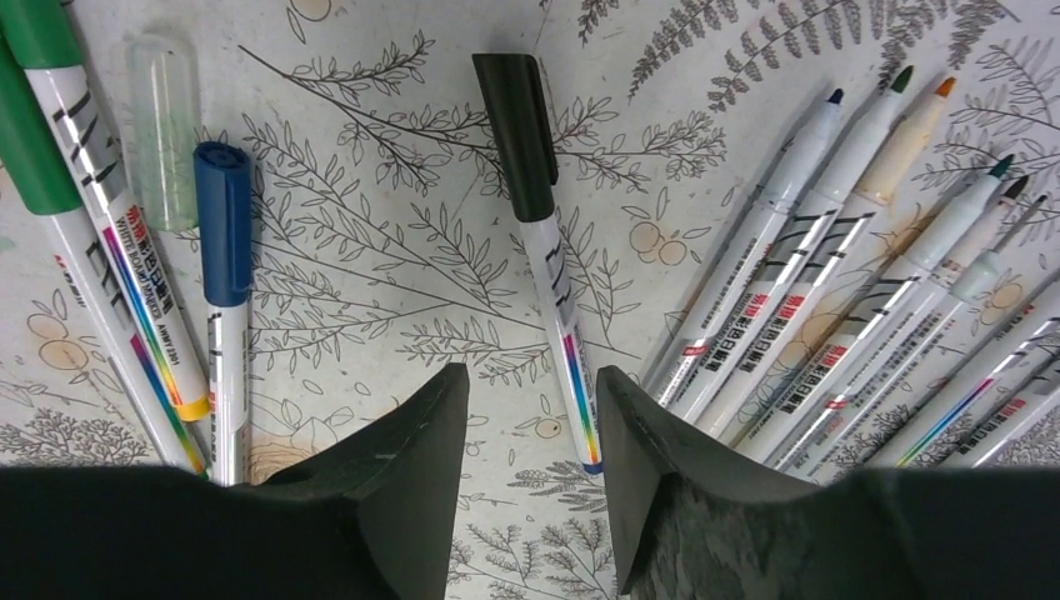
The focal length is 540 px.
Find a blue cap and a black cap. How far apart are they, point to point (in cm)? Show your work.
Blue cap: at (223, 161), depth ≈ 12.7 cm
Black cap: at (509, 80), depth ≈ 12.2 cm
Offset in the image plane ≈ 7.0 cm
Depth offset = 12.7 − 12.2 = 0.5 cm
Distance = √(offset in the image plane² + depth offset²) = √(7.0² + 0.5²) = 7.0 cm
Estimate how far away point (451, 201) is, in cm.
14.5
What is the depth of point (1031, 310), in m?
0.178
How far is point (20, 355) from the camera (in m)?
0.158
